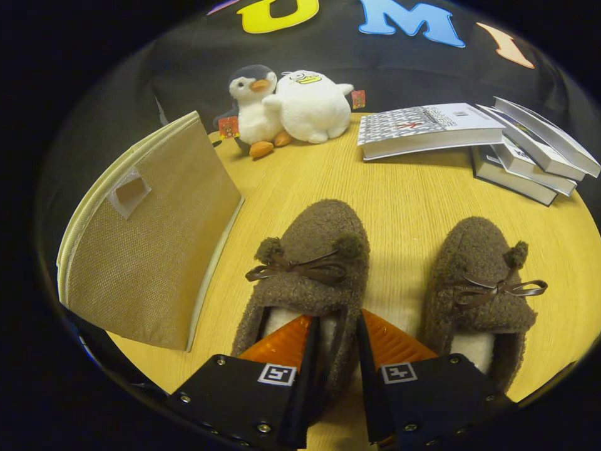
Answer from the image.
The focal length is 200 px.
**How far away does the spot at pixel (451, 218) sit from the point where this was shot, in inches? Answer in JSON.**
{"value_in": 7.3}

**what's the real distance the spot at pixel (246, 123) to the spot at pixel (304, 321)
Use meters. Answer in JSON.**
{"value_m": 0.385}

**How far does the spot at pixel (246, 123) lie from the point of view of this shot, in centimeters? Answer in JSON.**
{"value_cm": 33.6}

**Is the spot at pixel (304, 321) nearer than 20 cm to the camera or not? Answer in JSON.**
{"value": true}

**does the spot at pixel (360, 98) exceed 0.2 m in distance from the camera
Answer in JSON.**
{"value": true}

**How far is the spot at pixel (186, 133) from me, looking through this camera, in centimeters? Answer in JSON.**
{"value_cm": 16.4}

